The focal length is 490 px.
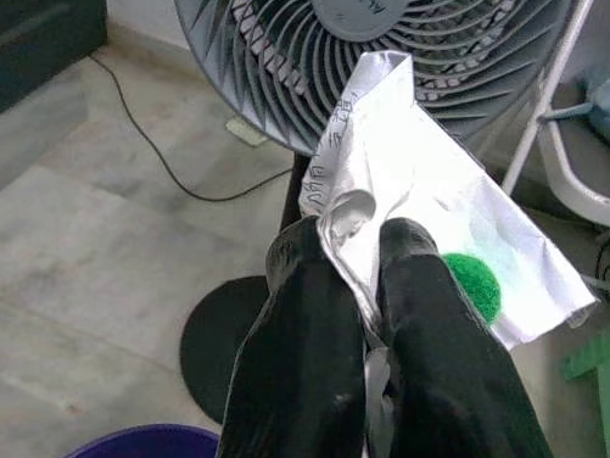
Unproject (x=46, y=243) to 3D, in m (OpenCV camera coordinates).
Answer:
(-0.485, 0.026, 0.921)

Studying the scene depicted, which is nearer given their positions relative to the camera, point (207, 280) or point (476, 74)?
point (476, 74)

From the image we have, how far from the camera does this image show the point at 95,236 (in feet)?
3.118

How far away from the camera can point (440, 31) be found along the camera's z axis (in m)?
0.316

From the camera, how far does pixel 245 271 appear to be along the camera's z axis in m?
0.964

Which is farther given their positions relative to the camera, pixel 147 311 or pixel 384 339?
pixel 147 311

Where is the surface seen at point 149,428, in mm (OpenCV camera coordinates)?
(-151, 192, 478)

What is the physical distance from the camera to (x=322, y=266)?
0.228ft

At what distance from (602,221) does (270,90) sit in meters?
0.595

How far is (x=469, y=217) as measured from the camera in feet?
0.386

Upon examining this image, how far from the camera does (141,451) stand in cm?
49.8

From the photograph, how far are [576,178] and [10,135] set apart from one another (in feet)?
3.638

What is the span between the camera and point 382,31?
1.038 feet

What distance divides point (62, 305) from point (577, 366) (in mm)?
938

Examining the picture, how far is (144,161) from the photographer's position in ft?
3.595

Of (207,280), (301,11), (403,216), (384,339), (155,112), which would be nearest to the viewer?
(384,339)

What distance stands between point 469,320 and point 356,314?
0.049ft

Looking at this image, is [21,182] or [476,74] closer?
[476,74]

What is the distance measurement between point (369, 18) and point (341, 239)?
0.909 feet

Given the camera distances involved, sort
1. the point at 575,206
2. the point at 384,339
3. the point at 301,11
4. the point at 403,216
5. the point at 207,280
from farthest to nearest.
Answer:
the point at 207,280 → the point at 575,206 → the point at 301,11 → the point at 403,216 → the point at 384,339

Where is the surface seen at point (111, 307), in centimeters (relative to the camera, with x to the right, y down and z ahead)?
(-34.4, 13.9, 87.3)

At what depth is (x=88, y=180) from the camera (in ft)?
3.373

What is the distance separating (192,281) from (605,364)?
751 millimetres
